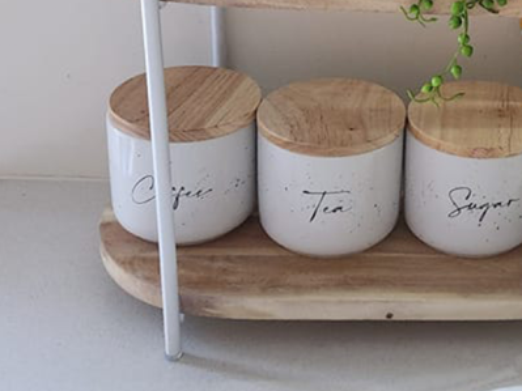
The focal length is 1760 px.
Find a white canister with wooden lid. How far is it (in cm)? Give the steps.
Position in the image: (190, 152)
Opposite edges: (155, 241), (209, 67)
Size in the image = sqrt((209 - 155)^2 + (241 - 67)^2) = 182 px
True size ≈ 13.7 cm
Distance = focal length * true size / size in the image = 1760 * 13.7 / 182 = 132.5 cm
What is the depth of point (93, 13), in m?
1.427
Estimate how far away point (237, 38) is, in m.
1.448
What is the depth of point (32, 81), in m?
1.443
